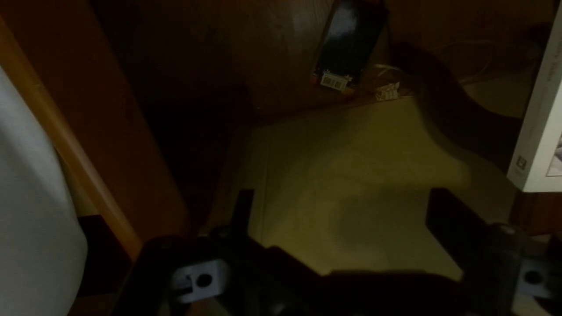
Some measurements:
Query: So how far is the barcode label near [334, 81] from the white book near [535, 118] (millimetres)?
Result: 544 millimetres
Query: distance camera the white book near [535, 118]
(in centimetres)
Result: 22.8 centimetres
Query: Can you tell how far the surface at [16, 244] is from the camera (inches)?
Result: 8.3 inches
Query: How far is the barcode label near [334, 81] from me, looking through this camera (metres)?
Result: 0.747 metres
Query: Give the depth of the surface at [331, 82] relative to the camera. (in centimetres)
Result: 74.9 centimetres
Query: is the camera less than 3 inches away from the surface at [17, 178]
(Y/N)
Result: N
